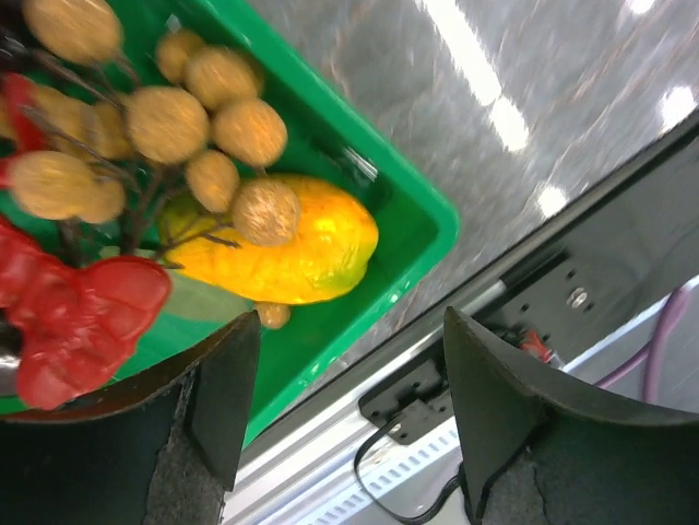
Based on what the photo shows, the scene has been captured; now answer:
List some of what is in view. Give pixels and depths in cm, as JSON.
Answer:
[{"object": "green tray", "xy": [421, 213], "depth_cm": 20.8}, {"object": "red lobster", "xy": [66, 317], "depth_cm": 17.1}, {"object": "yellow-orange mango", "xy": [273, 246], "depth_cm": 18.9}]

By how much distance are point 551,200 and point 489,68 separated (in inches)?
3.95

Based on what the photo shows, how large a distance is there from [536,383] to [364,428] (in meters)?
0.297

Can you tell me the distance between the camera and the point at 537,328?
1.078 ft

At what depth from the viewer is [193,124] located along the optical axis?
15.7 centimetres

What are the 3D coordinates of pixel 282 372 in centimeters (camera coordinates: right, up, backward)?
(-4.3, -6.3, -24.9)

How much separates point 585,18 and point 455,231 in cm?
14.5

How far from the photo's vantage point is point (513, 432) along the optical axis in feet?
0.272

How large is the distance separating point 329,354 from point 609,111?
22.7 centimetres

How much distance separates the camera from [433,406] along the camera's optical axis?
1.147 ft

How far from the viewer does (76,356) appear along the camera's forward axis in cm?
17.5

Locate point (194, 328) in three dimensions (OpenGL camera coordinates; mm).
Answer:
(-104, -42, -277)

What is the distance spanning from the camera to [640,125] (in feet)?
0.895

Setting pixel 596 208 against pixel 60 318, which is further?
pixel 596 208

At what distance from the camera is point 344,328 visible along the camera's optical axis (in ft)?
0.747

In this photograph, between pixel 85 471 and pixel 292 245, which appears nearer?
pixel 85 471

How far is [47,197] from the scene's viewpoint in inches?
5.68

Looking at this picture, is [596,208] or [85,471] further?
[596,208]
